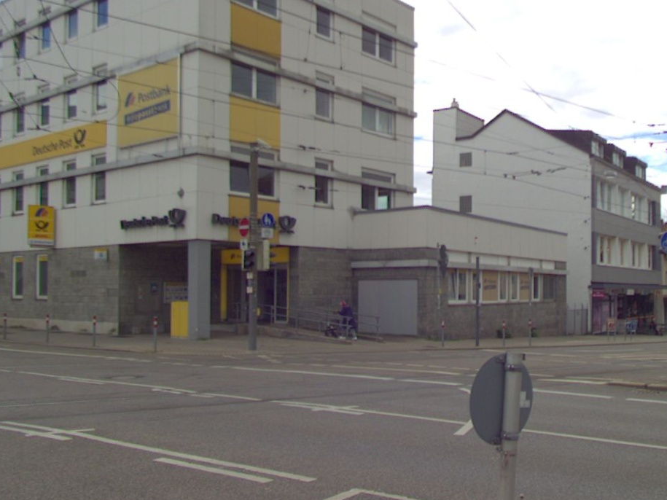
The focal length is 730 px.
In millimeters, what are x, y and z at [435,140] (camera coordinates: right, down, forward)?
(7556, -7817, 52978)

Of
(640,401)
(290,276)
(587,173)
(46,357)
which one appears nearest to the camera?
(640,401)

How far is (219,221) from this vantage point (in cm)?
2598

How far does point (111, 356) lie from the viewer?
69.5ft

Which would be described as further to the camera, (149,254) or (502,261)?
(502,261)

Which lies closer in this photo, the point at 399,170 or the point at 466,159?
the point at 399,170

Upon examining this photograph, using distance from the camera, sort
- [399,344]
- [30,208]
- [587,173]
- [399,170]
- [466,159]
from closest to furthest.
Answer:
[399,344] < [30,208] < [399,170] < [587,173] < [466,159]

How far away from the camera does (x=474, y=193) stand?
5073cm

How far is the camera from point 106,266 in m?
29.5

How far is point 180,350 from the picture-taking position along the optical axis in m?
22.8

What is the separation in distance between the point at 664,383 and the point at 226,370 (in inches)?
362

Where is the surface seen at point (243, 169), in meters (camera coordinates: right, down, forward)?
(-3.83, -3.40, 32.27)

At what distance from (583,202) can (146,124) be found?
96.5ft

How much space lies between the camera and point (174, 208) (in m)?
26.5

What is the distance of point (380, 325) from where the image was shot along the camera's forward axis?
3013cm

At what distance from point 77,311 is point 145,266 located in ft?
12.3

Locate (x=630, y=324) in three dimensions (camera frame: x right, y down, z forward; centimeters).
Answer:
(2183, 531, 5146)

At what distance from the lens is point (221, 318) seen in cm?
3211

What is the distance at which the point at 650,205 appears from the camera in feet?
192

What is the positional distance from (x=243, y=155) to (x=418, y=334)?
10.4m

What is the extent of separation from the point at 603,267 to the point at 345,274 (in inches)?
911

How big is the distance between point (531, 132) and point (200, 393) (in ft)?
134

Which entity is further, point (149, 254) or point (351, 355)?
point (149, 254)
